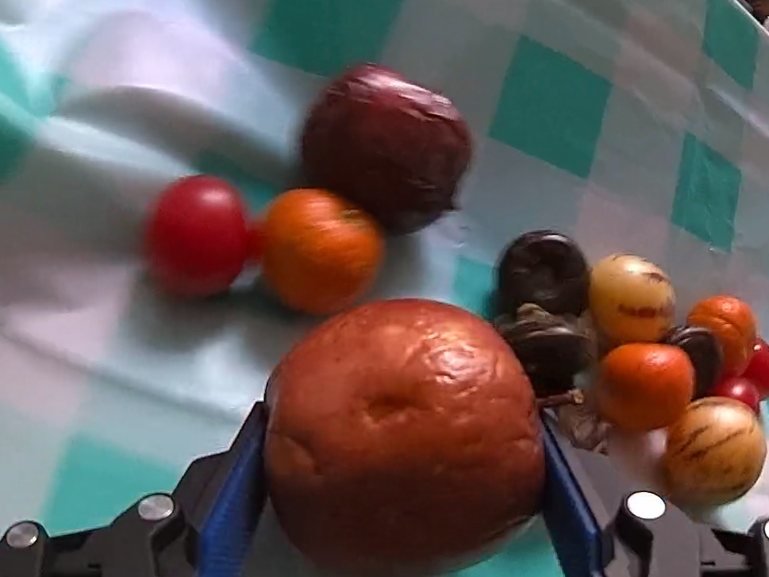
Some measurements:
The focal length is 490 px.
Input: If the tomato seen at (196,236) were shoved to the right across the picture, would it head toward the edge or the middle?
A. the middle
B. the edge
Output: A.
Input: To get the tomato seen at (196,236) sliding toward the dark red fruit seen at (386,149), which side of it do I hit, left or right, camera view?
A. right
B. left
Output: B.
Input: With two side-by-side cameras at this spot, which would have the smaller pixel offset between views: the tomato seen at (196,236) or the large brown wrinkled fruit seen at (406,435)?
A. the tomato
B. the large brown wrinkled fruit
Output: A.
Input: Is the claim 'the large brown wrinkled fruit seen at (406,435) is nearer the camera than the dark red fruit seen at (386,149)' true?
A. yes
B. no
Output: A.
